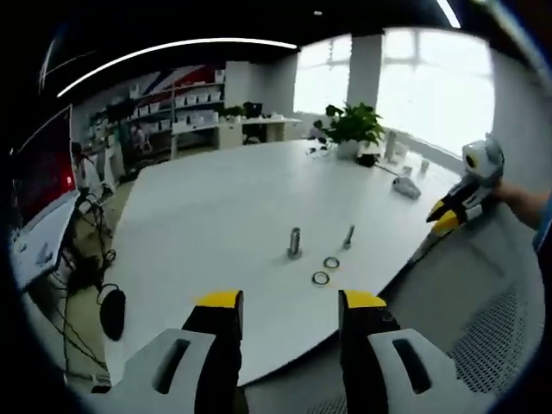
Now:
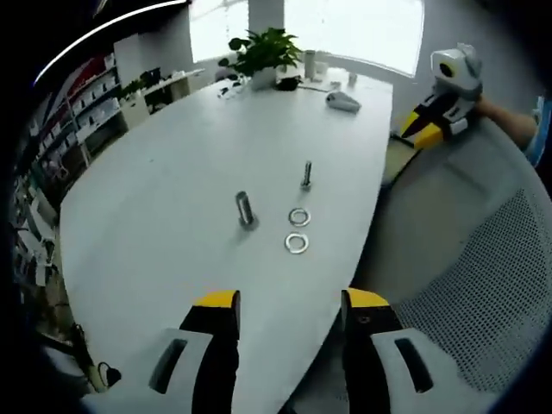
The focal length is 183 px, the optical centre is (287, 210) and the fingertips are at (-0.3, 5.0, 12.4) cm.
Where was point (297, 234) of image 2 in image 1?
[325, 274]
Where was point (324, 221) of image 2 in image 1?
[350, 272]
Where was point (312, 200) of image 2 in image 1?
[348, 256]
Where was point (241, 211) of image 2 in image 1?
[291, 242]
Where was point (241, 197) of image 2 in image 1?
[296, 232]
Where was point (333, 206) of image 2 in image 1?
[361, 265]
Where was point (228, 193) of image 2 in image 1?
[287, 229]
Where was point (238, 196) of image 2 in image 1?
[294, 230]
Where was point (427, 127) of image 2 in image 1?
[446, 213]
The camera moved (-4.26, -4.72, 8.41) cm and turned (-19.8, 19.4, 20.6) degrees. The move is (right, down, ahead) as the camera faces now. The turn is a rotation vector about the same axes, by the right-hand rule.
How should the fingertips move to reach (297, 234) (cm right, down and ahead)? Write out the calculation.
Match in image 1: (325, 274)
Lens distortion: too large to triangulate
Depth ≈ 28.4 cm
Right of the camera ≈ 1.7 cm
Down from the camera ≈ 3.8 cm
Offset = (right, down, depth) − fingertips = (1.7, 3.8, 28.4) − (-0.3, 5.0, 12.4) = (2.0, -1.2, 16.0) cm
Between the fingers? no
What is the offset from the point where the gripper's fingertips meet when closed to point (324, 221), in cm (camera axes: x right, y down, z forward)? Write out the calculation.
Match in image 1: (350, 272)
Lens distortion: too large to triangulate
Depth ≈ 30.0 cm
Right of the camera = (x − centre x) × depth / focal length = (324 − 287) × 30.0 / 183 = 6.1 cm
Down from the camera = (y − centre y) × depth / focal length = (221 − 210) × 30.0 / 183 = 1.8 cm
Offset = (right, down, depth) − fingertips = (6.1, 1.8, 30.0) − (-0.3, 5.0, 12.4) = (6.4, -3.2, 17.6) cm
Between the fingers? no
